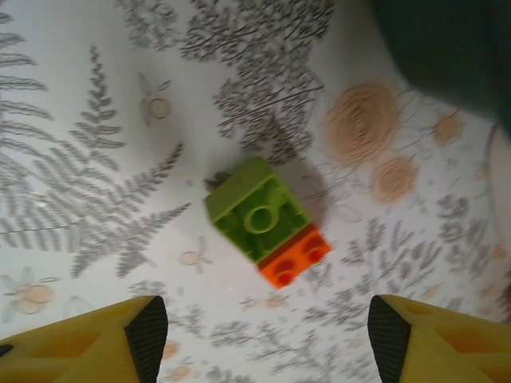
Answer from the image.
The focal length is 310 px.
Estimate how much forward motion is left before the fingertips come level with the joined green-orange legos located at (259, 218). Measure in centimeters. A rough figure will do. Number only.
4
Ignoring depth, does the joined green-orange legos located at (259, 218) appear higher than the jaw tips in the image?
yes
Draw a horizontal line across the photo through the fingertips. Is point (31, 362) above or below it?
below
